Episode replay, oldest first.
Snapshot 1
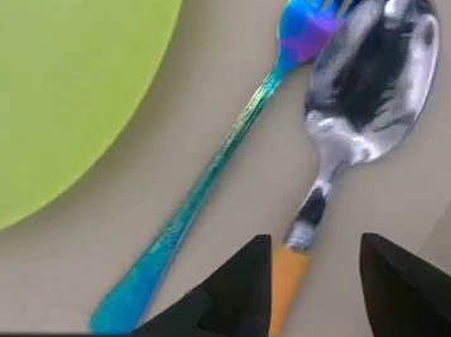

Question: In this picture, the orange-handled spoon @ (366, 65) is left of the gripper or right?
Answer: right

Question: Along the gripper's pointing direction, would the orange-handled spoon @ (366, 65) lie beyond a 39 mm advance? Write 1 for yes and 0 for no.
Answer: 1

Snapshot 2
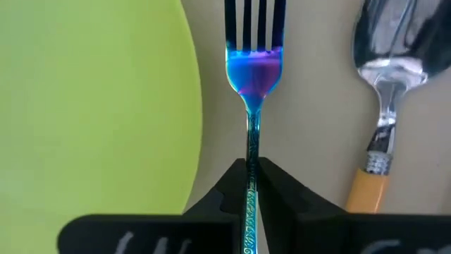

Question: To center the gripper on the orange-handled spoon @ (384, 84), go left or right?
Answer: right

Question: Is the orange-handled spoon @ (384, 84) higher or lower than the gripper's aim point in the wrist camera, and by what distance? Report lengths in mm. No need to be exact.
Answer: up by 38 mm

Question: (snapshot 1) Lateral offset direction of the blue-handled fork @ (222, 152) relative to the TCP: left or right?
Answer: left

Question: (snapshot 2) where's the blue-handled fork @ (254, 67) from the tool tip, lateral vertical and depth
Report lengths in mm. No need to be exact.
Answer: right by 1 mm, up by 46 mm and forward by 4 mm

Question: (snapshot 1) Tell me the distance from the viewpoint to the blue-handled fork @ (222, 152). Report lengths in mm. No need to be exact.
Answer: 160 mm

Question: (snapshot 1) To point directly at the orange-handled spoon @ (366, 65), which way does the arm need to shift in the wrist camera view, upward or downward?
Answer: up

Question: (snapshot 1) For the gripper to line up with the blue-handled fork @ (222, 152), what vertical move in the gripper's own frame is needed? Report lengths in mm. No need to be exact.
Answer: up by 10 mm

